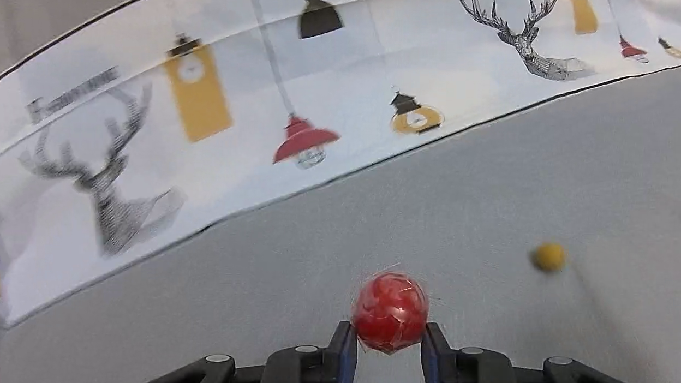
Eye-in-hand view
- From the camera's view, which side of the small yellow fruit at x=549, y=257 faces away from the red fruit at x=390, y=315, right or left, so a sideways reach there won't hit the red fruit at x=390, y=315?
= right
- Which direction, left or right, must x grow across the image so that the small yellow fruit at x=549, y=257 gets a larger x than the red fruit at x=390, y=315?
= right
